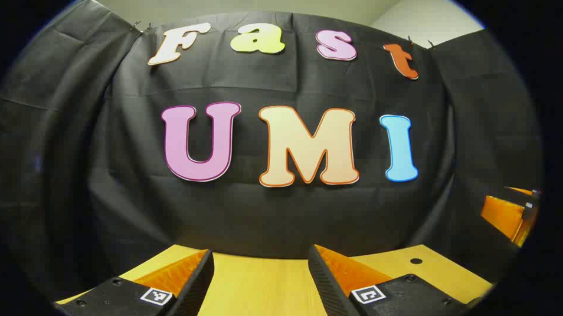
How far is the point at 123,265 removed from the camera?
0.48 metres

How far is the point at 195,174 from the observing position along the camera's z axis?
59.3cm

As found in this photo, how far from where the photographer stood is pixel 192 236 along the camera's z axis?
1.958 feet

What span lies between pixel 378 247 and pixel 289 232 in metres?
0.38

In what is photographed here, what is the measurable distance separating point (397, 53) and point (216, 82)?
3.118ft

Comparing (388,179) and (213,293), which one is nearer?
(213,293)

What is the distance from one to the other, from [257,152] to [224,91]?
0.29 meters

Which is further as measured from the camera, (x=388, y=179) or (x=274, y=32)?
(x=274, y=32)

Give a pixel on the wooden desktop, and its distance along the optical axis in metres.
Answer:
[238,299], 0.346 metres

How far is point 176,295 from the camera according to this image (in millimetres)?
60

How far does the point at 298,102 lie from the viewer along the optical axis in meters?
0.64

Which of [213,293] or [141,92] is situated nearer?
[213,293]

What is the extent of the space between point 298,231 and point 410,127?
648 millimetres

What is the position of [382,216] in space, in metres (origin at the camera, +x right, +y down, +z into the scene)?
(0.386, 0.241, 0.610)

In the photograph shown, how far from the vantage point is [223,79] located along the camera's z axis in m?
0.63

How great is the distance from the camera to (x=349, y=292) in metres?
0.07

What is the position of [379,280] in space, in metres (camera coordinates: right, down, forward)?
(0.064, 0.083, 0.081)

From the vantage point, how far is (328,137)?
625mm
